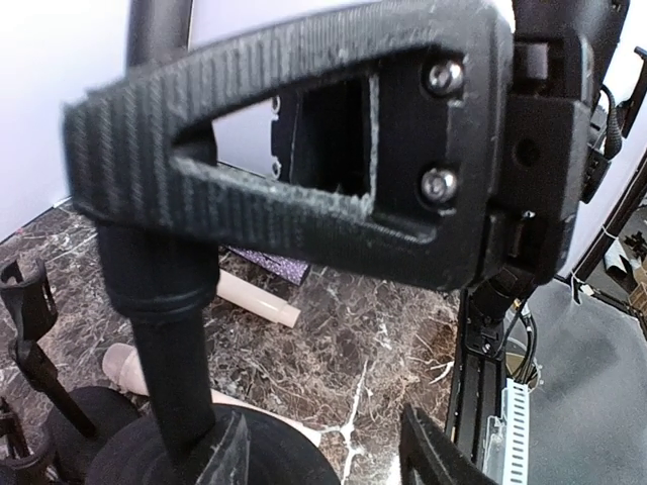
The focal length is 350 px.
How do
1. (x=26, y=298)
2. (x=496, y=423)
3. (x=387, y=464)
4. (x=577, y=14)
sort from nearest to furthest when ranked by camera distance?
(x=577, y=14), (x=26, y=298), (x=387, y=464), (x=496, y=423)

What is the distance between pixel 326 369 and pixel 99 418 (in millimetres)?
260

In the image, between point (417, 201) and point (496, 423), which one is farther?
point (496, 423)

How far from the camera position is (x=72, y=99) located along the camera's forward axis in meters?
0.48

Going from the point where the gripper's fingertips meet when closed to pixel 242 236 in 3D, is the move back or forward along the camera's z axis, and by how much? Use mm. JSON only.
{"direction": "back", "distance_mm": 41}

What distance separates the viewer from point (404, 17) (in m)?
0.05

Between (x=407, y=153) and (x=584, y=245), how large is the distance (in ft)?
2.53

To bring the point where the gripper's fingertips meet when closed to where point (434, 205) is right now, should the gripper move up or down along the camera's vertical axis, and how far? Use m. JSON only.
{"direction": "up", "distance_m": 0.061}

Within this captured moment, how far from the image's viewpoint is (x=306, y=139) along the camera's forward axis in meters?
0.10

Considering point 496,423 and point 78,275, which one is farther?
point 78,275

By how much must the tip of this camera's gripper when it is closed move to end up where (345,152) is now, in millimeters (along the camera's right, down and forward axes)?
(7, -84, 16)

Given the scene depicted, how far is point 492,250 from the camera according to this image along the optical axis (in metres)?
0.07

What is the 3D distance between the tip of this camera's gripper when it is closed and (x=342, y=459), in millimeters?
272

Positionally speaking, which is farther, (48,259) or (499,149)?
(48,259)

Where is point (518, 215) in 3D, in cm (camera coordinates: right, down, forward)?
(4.8, -0.7, 7.3)

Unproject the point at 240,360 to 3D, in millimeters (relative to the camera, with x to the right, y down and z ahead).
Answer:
(-87, 134, 379)

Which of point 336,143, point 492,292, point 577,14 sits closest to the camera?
point 577,14

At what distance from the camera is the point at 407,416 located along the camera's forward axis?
0.08 m

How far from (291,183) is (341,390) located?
0.33 m

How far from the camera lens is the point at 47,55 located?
0.39 metres

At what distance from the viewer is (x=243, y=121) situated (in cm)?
73.7

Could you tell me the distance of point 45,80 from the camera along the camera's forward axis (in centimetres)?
41.0

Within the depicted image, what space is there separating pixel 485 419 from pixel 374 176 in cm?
42.5

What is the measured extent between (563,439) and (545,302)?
293 mm

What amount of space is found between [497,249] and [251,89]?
64 mm

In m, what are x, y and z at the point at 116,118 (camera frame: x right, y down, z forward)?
(-0.025, -0.016, 0.037)

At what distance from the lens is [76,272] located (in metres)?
0.41
